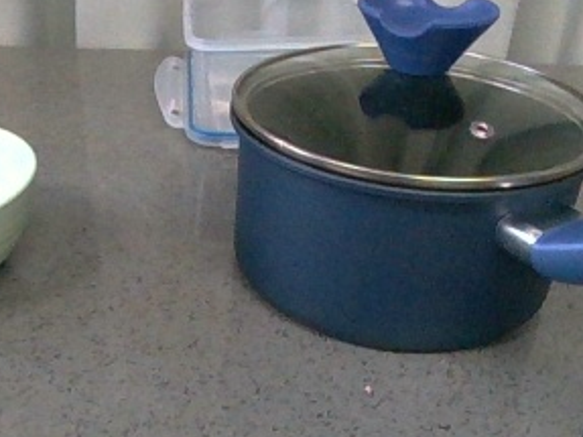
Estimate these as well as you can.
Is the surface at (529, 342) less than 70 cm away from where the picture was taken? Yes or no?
Yes.
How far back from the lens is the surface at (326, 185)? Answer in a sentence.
The camera's distance to the surface at (326, 185) comes out to 34.3 cm.
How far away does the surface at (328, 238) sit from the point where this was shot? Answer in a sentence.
The distance between the lens and the surface at (328, 238) is 35.5 cm.
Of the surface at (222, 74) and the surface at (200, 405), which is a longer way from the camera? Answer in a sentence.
Out of the surface at (222, 74) and the surface at (200, 405), the one further from the camera is the surface at (222, 74).
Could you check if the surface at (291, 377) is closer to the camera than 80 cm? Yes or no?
Yes.
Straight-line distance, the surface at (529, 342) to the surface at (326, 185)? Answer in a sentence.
From the surface at (529, 342) to the surface at (326, 185) it is 12.9 cm.
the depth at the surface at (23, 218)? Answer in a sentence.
In camera coordinates, the surface at (23, 218) has a depth of 38.7 cm.
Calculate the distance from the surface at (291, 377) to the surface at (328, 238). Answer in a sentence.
A string stretched from the surface at (291, 377) to the surface at (328, 238) would measure 6.2 cm.
